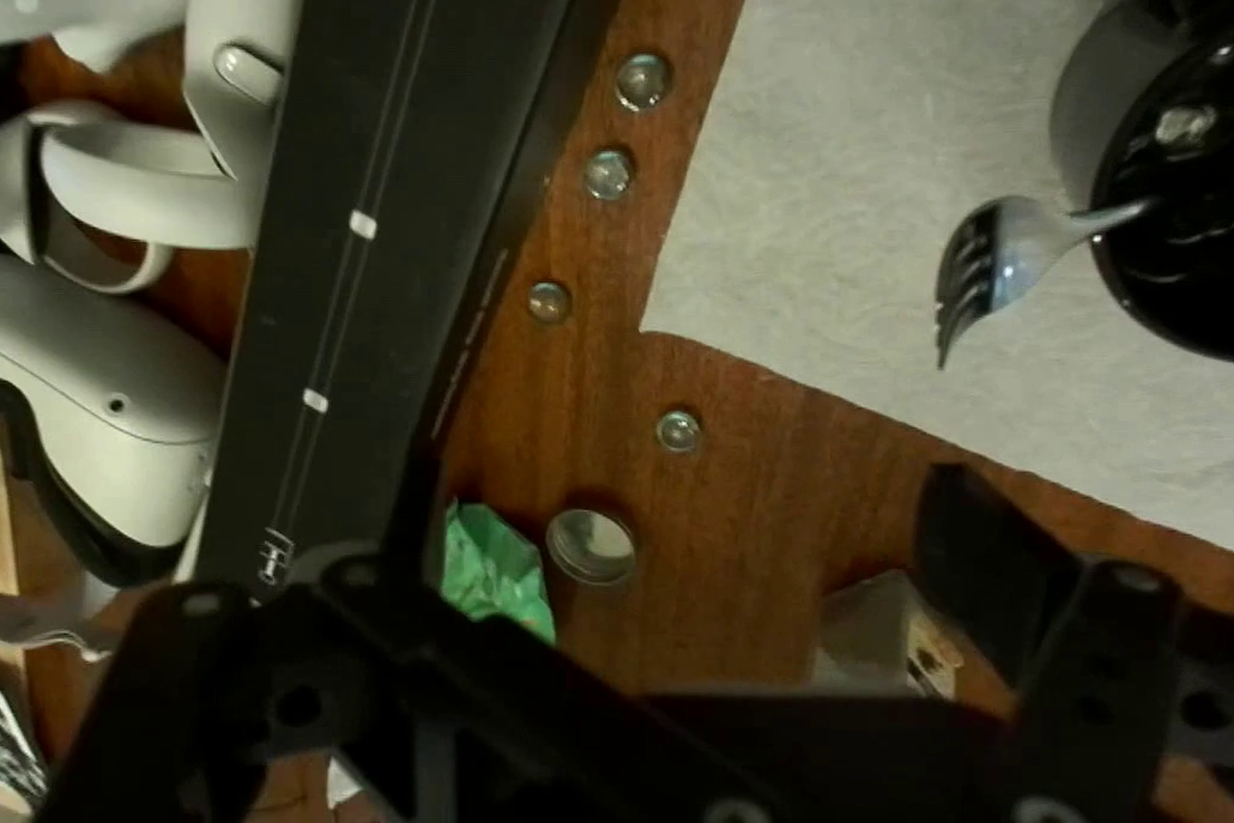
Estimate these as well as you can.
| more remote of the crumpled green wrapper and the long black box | The crumpled green wrapper. |
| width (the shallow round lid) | 1.6 inches. |
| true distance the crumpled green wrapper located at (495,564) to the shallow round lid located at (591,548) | 1.8 inches. |
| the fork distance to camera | 7.1 inches. |
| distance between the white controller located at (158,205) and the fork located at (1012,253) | 10.7 inches. |
